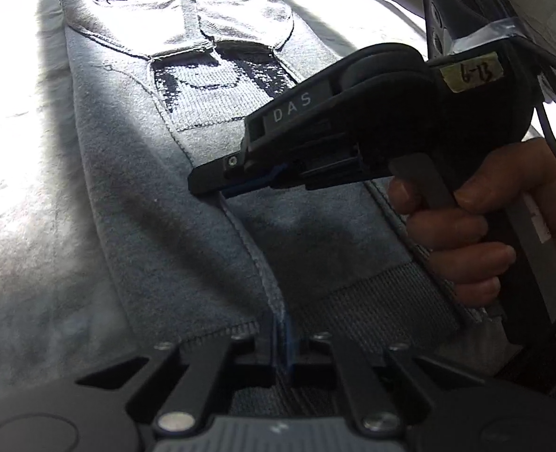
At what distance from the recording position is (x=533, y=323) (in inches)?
4.76

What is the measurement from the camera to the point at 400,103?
0.387ft

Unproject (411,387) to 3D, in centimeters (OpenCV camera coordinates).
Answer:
(3.1, 3.7, 7.1)

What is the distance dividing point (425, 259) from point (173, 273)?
16.8 cm

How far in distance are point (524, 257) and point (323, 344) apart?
0.094m

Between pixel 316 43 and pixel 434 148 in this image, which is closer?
pixel 434 148

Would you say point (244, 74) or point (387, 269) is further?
point (244, 74)

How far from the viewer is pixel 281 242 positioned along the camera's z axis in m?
0.211

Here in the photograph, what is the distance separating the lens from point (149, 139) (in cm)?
22.9

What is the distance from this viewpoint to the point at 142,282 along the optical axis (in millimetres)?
172

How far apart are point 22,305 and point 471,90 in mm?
236

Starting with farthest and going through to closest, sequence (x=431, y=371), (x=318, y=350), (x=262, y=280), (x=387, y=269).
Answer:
1. (x=387, y=269)
2. (x=262, y=280)
3. (x=318, y=350)
4. (x=431, y=371)

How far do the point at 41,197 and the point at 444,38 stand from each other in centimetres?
24.4

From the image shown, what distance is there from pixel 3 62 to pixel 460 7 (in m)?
0.403

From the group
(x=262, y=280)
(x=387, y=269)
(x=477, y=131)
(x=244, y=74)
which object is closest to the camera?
(x=477, y=131)

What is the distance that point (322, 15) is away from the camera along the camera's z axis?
18.49 inches

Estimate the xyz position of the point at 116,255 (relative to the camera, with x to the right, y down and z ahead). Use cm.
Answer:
(-8.9, 1.6, 17.7)

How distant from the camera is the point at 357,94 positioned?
11.5cm

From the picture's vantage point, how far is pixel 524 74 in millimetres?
93

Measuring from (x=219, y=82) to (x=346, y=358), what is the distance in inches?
10.56

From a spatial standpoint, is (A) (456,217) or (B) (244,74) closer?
(A) (456,217)

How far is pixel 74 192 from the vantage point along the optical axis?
7.83 inches

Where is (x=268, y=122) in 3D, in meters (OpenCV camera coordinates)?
(-0.004, -0.043, 0.142)
